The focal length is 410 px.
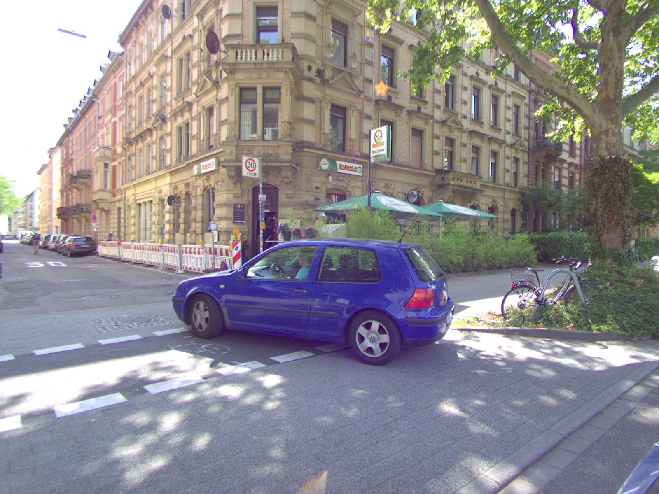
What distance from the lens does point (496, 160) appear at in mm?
28501

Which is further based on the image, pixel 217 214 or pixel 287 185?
pixel 217 214

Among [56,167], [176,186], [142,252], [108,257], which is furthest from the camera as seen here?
[56,167]

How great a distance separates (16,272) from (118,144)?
20349 mm

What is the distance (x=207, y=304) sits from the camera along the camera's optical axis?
5.72m

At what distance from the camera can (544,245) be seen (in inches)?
837

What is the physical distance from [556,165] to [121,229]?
36.7 meters

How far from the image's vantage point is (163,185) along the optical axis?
2509cm

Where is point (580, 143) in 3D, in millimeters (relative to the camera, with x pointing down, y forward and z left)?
(-9257, 37367, -23339)

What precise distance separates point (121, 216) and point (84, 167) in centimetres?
1933

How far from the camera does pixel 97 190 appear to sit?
118ft

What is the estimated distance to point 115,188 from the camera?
34.7 meters

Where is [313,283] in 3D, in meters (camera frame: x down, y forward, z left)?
(0.43, 5.07, 0.20)

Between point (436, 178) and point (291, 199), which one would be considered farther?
point (436, 178)

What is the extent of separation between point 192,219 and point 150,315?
14.4 metres

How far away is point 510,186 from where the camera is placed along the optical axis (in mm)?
28846

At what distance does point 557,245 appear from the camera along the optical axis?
20.8m

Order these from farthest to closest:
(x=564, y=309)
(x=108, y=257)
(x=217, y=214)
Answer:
1. (x=108, y=257)
2. (x=217, y=214)
3. (x=564, y=309)

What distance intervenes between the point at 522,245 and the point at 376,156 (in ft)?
33.6

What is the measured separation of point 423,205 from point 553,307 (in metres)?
13.4

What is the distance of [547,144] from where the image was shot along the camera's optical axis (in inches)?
1209

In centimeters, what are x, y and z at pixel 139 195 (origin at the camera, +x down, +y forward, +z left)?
(-358, 2965, 1361)

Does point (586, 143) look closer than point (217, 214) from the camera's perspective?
No
